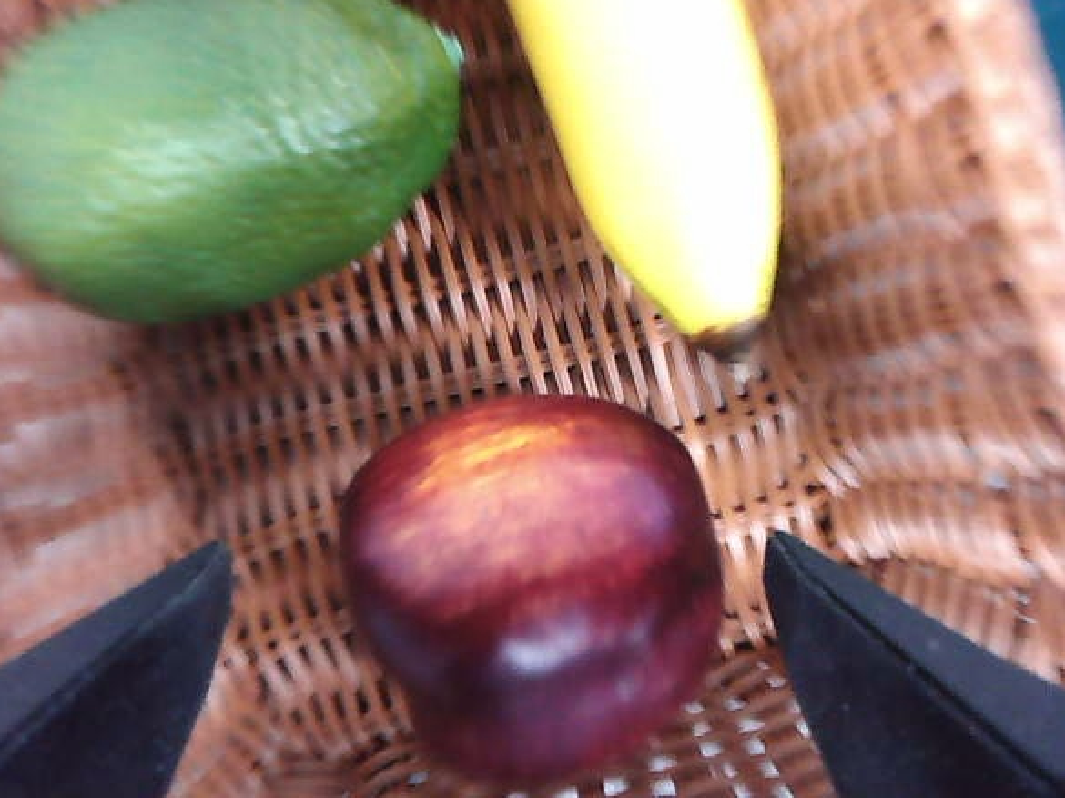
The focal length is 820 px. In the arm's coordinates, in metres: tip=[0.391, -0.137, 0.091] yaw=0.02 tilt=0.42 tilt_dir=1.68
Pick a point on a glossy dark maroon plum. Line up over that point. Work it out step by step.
Glossy dark maroon plum: at (534, 585)
Going straight down, the gripper lands at: (508, 558)
Error right in the image ≈ 0.004 m
Error up in the image ≈ -0.003 m
Image right, in the arm's axes = (cos(yaw), sin(yaw)) = (cos(0.02), sin(0.02)) = (1.000, 0.020)
Image up, in the arm's axes = (-sin(yaw), cos(yaw)) = (-0.020, 1.000)
Move = error right × image right + error up × image up = 0.004 × (1.000, 0.020) + (-0.003) × (-0.020, 1.000) = (0.004, -0.003) m
New position = tip + move = (0.391, -0.137) + (0.004, -0.003) = (0.395, -0.140) m
Distance to move = √(0.004² + (-0.003)²) = 0.005 m
Already lined up (within 0.02 m)? 0.005 < 0.02, so yes
